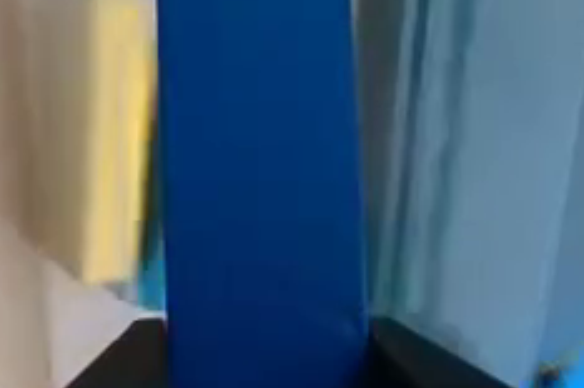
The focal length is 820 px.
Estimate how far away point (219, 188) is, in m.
0.095
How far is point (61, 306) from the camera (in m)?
0.244
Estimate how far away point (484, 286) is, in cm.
30.0
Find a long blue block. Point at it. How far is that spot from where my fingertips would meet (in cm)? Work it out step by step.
Where the fingertips would meet: pixel (252, 368), depth ≈ 10.9 cm
Long blue block: pixel (251, 178), depth ≈ 9.5 cm
Ahead = object depth − fingertip depth = 9.5 − 10.9 = -1.4 cm
Right of the fingertips ≈ -0.1 cm
Down from the fingertips ≈ -2.4 cm
Total distance = √(ahead² + right² + down²) = √((-1.4)² + (-0.1)² + (-2.4)²) = 2.8 cm
